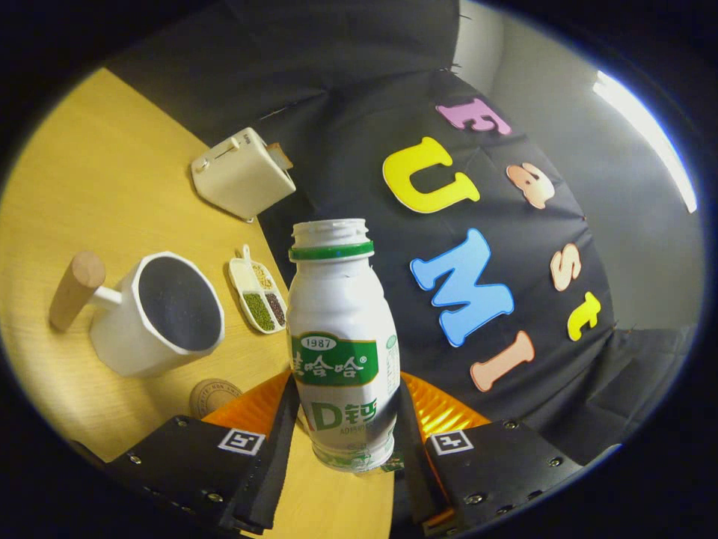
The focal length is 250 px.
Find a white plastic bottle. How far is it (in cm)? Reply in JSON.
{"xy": [342, 337], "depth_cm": 9.4}
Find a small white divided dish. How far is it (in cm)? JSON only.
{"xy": [256, 296], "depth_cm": 45.0}
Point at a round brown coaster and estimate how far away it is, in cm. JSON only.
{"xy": [212, 395], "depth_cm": 20.0}
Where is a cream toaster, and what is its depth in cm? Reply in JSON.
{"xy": [242, 174], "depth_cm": 42.6}
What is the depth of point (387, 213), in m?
0.811
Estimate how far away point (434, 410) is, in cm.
9.0
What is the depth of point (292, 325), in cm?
10.2
